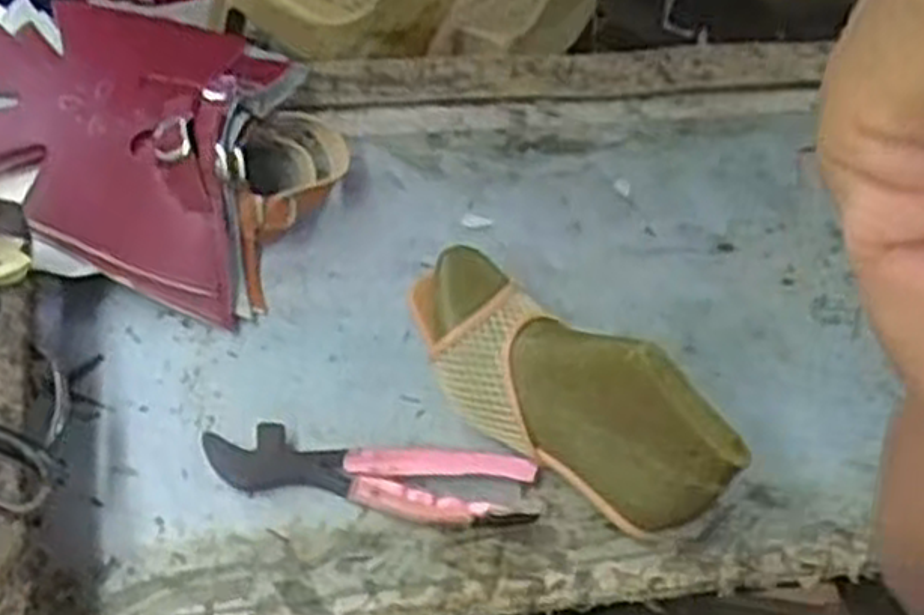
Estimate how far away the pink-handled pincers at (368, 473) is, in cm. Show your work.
Opposite edges: (200, 438), (531, 484)
Real size ≈ 20.1 cm
Size in pixels = √((531 − 200)² + (484 − 438)²) = 334 px
Focal length ≈ 1140 px
Distance = focal length × real size / size in pixels = 1140 × 20.1 / 334 = 68.6 cm
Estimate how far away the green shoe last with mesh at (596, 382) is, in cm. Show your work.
Opposite edges: (416, 281), (720, 495)
Real size ≈ 22.1 cm
Size in pixels = √((720 − 416)² + (495 − 281)²) = 372 px
Distance = focal length × real size / size in pixels = 1140 × 22.1 / 372 = 67.7 cm
